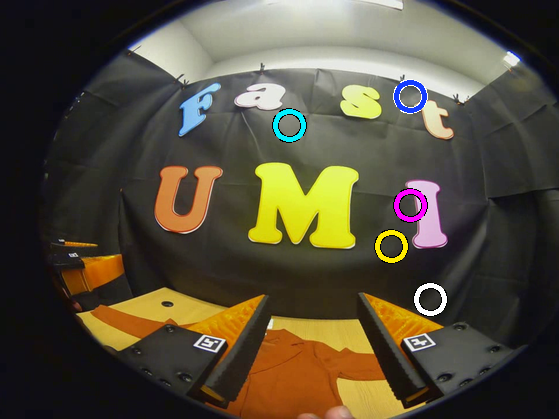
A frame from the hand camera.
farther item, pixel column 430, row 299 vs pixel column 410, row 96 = pixel column 410, row 96
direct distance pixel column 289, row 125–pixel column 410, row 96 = 73.3 cm
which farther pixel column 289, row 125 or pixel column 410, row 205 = pixel column 289, row 125
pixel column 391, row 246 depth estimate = 53.9 cm
